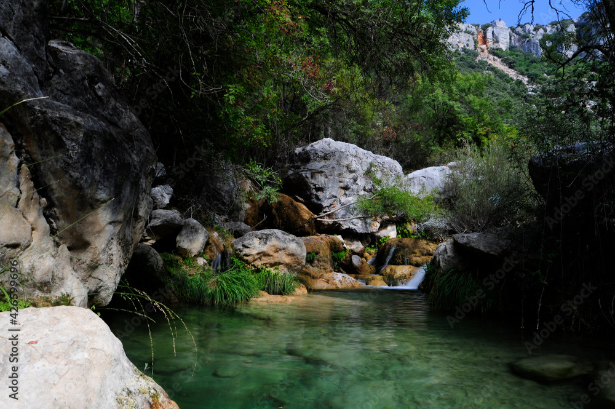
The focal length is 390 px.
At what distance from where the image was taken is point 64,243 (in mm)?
3574

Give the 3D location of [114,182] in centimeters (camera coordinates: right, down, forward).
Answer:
(-194, -22, 395)

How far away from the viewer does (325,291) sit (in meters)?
11.3

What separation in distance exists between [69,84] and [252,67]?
3277 mm

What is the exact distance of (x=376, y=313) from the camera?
789cm

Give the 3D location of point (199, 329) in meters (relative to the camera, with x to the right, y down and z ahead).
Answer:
(-1.65, 1.92, 6.02)

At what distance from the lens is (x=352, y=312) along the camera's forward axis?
314 inches

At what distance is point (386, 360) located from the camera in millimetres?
4754

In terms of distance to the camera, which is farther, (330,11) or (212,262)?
(212,262)

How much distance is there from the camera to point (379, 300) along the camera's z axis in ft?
31.8

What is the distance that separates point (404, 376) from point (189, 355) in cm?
249

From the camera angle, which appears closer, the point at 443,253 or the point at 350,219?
the point at 443,253

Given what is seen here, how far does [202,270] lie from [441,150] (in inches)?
783

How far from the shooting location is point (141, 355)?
4535 mm

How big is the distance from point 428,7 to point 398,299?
6601 mm

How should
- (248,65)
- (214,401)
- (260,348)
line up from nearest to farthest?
(214,401) → (260,348) → (248,65)

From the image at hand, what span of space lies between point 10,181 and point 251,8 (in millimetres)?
4525

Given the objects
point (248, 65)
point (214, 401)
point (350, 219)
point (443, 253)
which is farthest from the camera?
point (350, 219)

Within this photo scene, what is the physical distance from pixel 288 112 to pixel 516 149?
10.1 meters

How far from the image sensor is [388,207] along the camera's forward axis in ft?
54.9

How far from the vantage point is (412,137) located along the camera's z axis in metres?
25.7

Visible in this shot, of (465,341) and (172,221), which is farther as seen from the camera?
(172,221)

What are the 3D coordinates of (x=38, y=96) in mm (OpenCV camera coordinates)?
(-2447, -979, 3570)
